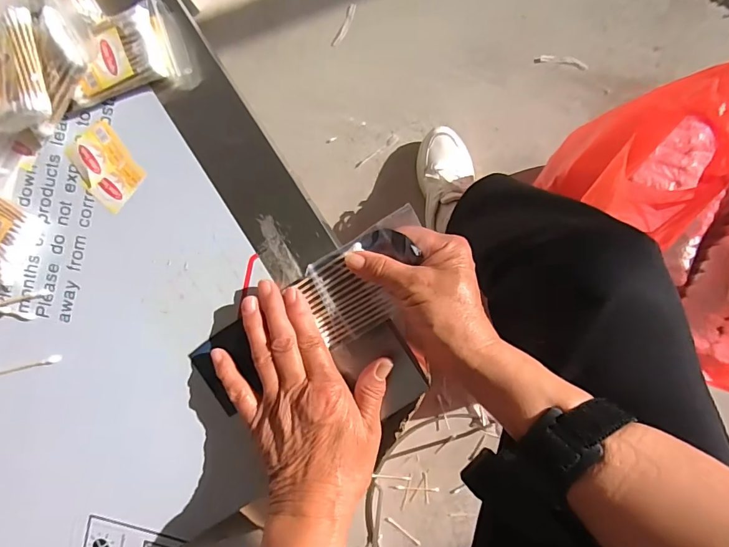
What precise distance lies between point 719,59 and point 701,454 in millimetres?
802

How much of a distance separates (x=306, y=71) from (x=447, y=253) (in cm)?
64.1

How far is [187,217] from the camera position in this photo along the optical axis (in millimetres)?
343

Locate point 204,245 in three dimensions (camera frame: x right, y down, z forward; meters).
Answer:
(-0.128, -0.022, 0.342)

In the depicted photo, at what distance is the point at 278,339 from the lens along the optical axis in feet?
1.013

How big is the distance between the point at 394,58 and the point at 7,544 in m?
0.859

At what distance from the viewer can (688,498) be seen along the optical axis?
0.717 ft

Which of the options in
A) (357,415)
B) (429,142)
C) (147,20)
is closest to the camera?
(357,415)

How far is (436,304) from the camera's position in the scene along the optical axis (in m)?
0.282

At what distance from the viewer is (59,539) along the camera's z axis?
420 mm

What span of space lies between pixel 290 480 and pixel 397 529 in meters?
0.587

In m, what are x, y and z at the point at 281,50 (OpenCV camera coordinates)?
(-0.154, -0.414, 0.794)

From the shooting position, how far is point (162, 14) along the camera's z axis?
0.340 meters

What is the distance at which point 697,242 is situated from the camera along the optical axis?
518 mm

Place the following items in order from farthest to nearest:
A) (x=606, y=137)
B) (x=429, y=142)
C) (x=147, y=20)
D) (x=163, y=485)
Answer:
(x=429, y=142) > (x=606, y=137) > (x=163, y=485) > (x=147, y=20)

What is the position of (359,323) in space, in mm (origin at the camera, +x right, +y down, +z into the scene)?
(-4, 38, 327)

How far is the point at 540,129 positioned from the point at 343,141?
35.2 centimetres

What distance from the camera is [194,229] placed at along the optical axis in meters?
0.344

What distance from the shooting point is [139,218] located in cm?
34.6

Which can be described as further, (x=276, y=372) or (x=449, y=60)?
(x=449, y=60)

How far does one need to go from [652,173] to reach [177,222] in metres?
0.543

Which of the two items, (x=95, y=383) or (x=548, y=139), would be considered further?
(x=548, y=139)

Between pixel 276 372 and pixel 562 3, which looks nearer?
pixel 276 372
